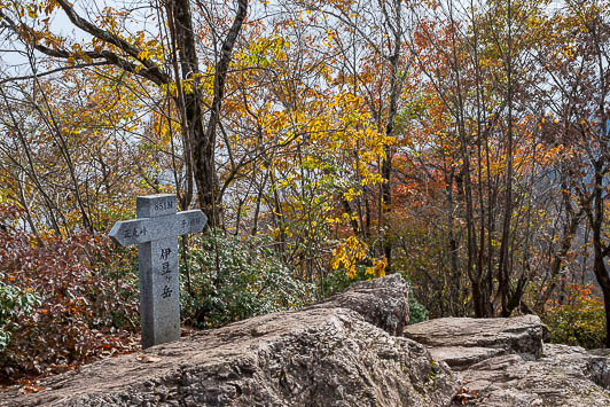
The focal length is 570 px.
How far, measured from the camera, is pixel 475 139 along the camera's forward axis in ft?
42.4

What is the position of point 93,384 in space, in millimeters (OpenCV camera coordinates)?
(-1295, 1109, 3436)

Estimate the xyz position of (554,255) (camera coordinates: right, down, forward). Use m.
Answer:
(6.50, 1.35, 14.83)

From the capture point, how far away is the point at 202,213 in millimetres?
5879

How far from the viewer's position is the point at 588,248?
61.1ft

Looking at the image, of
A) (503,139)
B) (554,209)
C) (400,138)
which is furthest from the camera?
(554,209)

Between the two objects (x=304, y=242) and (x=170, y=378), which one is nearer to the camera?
(x=170, y=378)

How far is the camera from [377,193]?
16.2 meters

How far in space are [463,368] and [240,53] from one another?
20.3 ft

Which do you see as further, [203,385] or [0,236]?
[0,236]

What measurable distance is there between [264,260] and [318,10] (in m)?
7.60

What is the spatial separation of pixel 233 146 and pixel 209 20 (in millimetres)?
4247

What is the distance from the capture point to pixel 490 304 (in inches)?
445

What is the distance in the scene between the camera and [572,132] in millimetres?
13016

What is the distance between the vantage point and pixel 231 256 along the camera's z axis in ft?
24.3

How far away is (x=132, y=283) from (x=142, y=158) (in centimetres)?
597

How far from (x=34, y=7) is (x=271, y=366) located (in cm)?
757

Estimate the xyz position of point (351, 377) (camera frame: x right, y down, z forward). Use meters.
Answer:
(0.32, 1.19, 3.83)

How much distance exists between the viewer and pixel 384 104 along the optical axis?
50.1 feet

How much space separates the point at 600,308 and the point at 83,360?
14206mm

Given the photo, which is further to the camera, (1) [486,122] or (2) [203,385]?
(1) [486,122]

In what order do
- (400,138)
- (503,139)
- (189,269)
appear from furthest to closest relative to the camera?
(400,138) > (503,139) > (189,269)

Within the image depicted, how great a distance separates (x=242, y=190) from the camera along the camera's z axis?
13.6 metres
